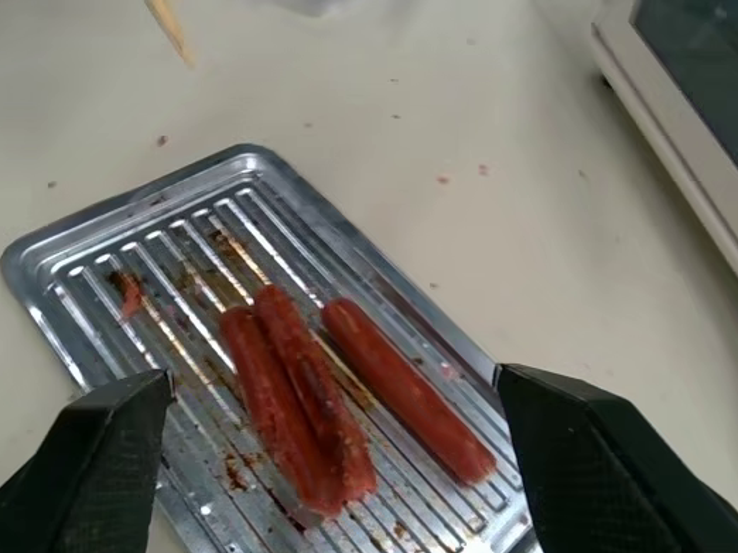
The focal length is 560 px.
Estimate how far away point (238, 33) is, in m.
0.346
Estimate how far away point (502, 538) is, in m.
0.203
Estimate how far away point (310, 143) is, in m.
0.302
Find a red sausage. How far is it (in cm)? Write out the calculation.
Pixel: (277, 416)
Edge pixels: (222, 314), (332, 515)
Size in pixels = √((332 − 222)² + (515 − 314)²) = 229 px
Physical size ≈ 9.2 cm
Depth = focal length × physical size / size in pixels = 560 × 9.2 / 229 = 22.5 cm
